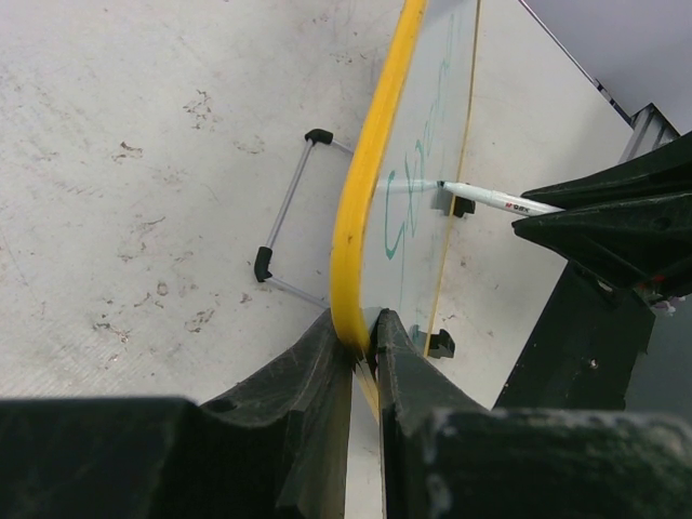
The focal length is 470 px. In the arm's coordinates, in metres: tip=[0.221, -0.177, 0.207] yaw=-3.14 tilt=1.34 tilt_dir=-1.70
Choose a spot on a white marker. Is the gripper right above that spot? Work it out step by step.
White marker: pixel (496, 199)
Going straight down, the gripper lands at: (231, 397)
Gap right in the image ≈ 0.112 m
Gap up in the image ≈ 0.106 m
Image right, in the arm's axes = (cos(yaw), sin(yaw)) = (cos(-3.14), sin(-3.14)) = (-1.000, -0.002)
Image up, in the arm's axes = (-sin(yaw), cos(yaw)) = (0.002, -1.000)
Move = gap right · image right + gap up · image up = 0.112 · (-1.000, -0.002) + 0.106 · (0.002, -1.000) = (-0.112, -0.106) m
Goal = tip + move = (0.221, -0.177) + (-0.112, -0.106) = (0.109, -0.283) m
Length of the move = √((-0.112)² + (-0.106)²) = 0.154 m
Lined up (within 0.02 m)? 0.154 ≥ 0.02, so no
